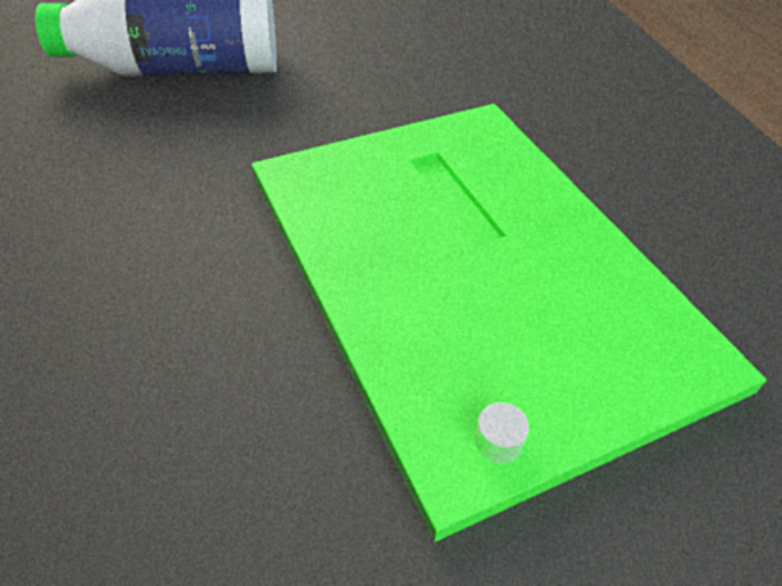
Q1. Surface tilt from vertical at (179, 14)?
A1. 43 deg

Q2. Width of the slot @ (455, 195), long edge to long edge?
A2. 1.8 cm

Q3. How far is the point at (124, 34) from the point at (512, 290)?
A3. 26.8 cm

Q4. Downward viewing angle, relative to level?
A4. 49 deg

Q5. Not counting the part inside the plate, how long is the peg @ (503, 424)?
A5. 1.2 cm

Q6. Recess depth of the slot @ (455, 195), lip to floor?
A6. 0.5 cm

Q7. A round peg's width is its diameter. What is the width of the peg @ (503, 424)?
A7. 1.7 cm

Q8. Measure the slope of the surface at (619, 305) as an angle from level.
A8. 0 deg

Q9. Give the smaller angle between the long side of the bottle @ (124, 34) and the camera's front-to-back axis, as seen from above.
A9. 83 deg

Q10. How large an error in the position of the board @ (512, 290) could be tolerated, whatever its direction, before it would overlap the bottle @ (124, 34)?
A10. 8.1 cm

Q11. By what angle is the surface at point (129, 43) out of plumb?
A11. 10 deg

